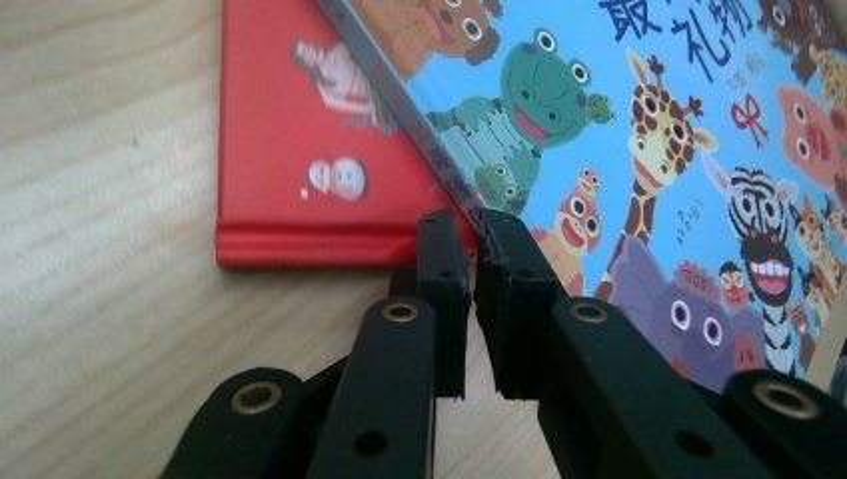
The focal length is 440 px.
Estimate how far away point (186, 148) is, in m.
0.098
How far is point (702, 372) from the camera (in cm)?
14.7
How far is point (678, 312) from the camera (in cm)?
14.5
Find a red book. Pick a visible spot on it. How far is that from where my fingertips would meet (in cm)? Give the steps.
Where the fingertips would meet: at (462, 247), depth ≈ 11.2 cm
Red book: at (300, 150), depth ≈ 9.9 cm
Forward = object depth − fingertip depth = 9.9 − 11.2 = -1.3 cm
Right of the fingertips ≈ -3.8 cm
Down from the fingertips ≈ -2.2 cm
Total distance = √(forward² + right² + down²) = √((-1.3)² + (-3.8)² + (-2.2)²) = 4.6 cm
